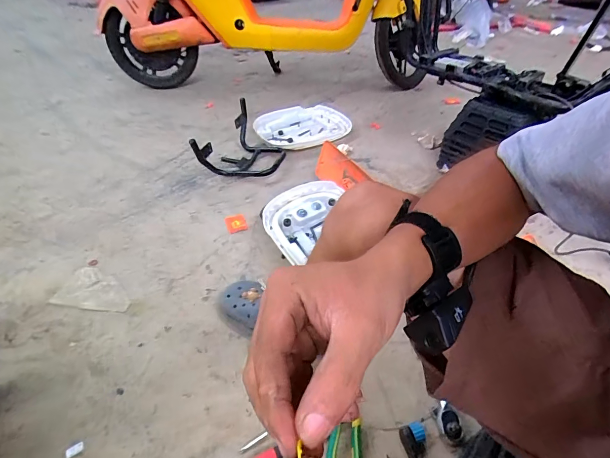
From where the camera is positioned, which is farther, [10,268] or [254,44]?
[254,44]

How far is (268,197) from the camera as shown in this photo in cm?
107.9

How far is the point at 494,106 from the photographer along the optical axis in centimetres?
102.7

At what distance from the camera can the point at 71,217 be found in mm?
1030

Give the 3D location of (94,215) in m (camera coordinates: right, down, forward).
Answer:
(-0.588, -0.039, 1.043)

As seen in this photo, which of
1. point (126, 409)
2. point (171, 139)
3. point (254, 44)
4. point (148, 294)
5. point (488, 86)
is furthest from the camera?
point (254, 44)

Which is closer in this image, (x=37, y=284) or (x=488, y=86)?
(x=37, y=284)

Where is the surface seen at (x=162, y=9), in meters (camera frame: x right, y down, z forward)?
(-0.563, -0.875, 1.464)

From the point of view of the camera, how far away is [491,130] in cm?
102.6

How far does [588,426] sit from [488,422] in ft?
0.28

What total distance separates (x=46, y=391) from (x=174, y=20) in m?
1.42

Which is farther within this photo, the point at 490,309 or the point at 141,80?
the point at 141,80

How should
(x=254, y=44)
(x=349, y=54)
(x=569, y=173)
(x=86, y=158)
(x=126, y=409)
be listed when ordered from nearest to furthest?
(x=569, y=173) < (x=126, y=409) < (x=86, y=158) < (x=254, y=44) < (x=349, y=54)

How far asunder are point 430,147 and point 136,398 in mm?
1143

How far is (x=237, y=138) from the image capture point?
1359mm

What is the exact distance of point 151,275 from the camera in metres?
0.87

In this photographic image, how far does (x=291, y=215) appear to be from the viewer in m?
0.94

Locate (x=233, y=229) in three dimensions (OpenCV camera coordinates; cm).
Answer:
(-19.2, 0.2, 98.5)

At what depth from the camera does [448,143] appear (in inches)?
43.04

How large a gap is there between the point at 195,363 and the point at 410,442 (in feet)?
1.35

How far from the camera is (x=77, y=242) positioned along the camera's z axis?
0.95m

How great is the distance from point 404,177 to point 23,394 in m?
1.07

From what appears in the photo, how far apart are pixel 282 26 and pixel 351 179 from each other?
2.656ft
